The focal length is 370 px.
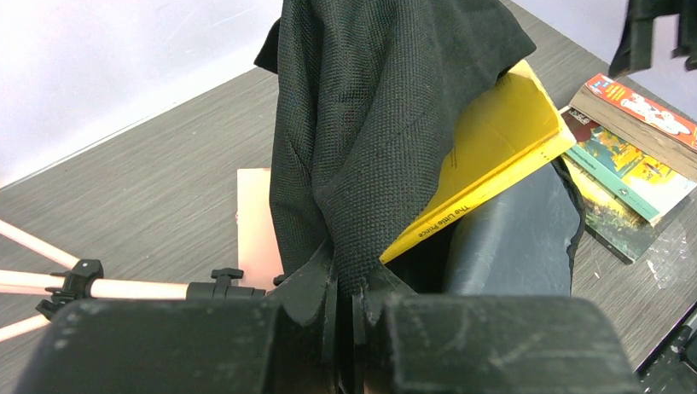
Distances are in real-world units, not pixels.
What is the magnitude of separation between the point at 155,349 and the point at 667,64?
85.8 centimetres

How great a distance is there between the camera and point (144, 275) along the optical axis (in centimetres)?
48.5

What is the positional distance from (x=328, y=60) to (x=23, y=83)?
56.3 cm

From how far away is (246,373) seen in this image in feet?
0.118

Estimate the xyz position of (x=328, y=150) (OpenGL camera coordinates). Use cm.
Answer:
(-0.7, 1.5, -12.2)

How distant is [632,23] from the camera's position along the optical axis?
0.391 meters

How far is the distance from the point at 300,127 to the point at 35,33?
52.3 cm

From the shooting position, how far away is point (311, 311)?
0.229 feet

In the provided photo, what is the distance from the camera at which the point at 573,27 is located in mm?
709

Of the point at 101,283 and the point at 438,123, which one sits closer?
the point at 438,123

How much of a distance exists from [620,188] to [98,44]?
2.458ft

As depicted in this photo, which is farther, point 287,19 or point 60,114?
point 60,114

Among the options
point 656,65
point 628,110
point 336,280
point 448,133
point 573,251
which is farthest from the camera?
point 656,65

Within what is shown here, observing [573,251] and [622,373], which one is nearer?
[622,373]

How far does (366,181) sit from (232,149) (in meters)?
0.514

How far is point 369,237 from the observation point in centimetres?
10.2

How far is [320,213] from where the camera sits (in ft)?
0.433

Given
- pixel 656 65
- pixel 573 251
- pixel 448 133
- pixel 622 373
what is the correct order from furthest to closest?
pixel 656 65 → pixel 573 251 → pixel 448 133 → pixel 622 373

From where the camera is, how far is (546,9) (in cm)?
73.2

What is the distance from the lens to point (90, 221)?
0.522 meters

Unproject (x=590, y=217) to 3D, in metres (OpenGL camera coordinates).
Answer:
(0.338, -0.028, -0.507)

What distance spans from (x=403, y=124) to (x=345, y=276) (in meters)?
0.048

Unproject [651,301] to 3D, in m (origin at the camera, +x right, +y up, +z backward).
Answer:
(0.389, -0.134, -0.466)
